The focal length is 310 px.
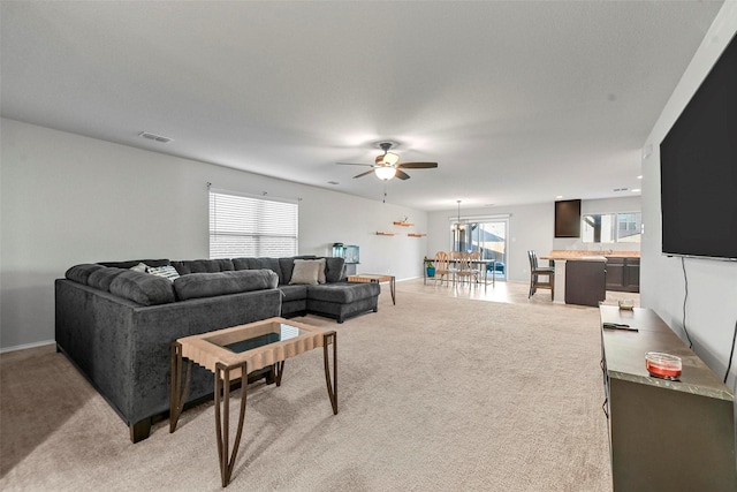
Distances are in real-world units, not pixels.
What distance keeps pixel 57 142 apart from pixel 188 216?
1.57m

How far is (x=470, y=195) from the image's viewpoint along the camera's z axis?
751 centimetres

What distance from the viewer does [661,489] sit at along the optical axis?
112cm

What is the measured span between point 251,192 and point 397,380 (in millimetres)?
4257

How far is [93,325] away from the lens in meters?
2.13

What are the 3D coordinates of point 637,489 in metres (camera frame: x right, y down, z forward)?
(1.01, 0.91, 1.14)

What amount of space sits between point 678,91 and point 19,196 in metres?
6.13

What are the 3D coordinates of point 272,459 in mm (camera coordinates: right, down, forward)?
(-488, 1082, 1555)

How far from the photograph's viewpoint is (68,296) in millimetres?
2613

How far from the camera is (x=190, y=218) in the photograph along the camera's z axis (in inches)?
181

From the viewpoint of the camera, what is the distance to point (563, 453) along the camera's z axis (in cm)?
162

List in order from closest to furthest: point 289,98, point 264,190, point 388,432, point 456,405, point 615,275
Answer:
point 388,432, point 456,405, point 289,98, point 264,190, point 615,275

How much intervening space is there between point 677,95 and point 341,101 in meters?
2.68

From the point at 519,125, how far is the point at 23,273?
5448 mm

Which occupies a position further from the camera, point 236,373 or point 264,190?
point 264,190

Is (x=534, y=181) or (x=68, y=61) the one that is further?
(x=534, y=181)

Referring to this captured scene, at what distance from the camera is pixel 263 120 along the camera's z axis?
10.3ft

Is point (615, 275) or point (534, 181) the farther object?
point (615, 275)

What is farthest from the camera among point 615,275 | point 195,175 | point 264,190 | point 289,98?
point 615,275

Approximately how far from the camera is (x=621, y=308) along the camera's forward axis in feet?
8.16

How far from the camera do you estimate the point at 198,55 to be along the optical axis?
2.07m

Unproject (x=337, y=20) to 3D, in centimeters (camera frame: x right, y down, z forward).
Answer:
(-17, -127, 173)

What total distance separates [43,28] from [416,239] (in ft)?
30.8
